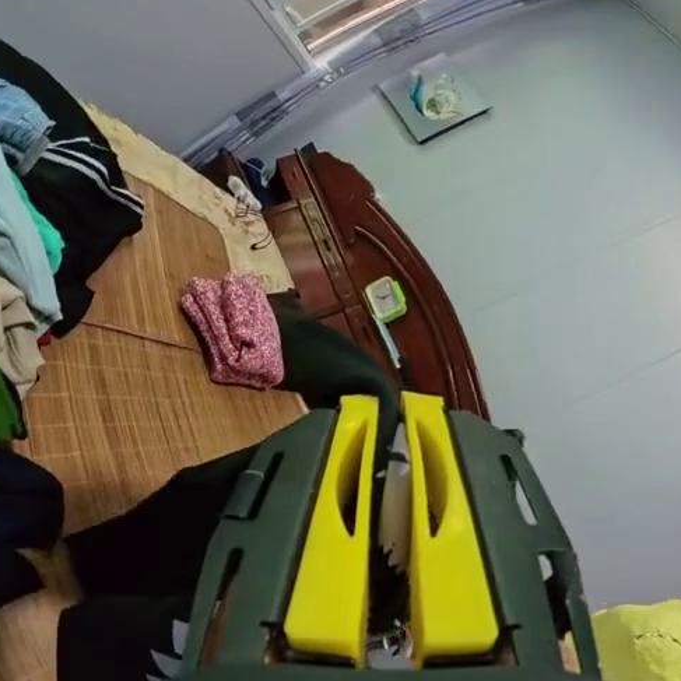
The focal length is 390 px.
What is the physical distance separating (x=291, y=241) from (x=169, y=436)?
4.199 ft

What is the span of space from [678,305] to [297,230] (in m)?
1.813

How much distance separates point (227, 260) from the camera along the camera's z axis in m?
1.450

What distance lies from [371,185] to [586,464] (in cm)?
173.4

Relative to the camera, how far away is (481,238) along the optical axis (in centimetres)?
177.8

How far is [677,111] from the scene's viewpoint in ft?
4.875

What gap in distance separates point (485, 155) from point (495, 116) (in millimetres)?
292

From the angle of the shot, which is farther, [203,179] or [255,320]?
[203,179]

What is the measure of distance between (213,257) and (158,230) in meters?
0.275

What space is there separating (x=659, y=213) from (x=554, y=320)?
802mm

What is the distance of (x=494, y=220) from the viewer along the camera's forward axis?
1773 mm

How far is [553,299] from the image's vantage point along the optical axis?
158.7 cm

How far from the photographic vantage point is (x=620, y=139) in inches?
62.86

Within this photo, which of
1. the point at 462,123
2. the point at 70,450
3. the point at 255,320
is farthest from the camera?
the point at 462,123

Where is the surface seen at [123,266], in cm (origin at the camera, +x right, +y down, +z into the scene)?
(-52.9, -19.3, 89.1)

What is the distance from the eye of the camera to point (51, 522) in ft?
1.330

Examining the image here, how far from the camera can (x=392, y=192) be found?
6.651 ft

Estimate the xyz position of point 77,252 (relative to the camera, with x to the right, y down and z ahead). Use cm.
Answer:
(-47.8, -17.4, 63.2)

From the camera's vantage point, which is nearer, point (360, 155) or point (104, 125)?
point (104, 125)

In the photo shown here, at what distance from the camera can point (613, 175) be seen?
157.7cm

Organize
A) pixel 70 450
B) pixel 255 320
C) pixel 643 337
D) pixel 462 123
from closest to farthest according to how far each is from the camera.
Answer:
pixel 70 450 < pixel 255 320 < pixel 643 337 < pixel 462 123

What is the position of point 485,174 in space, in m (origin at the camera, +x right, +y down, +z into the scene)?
(0.710, -0.872, 1.844)

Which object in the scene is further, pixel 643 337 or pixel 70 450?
pixel 643 337
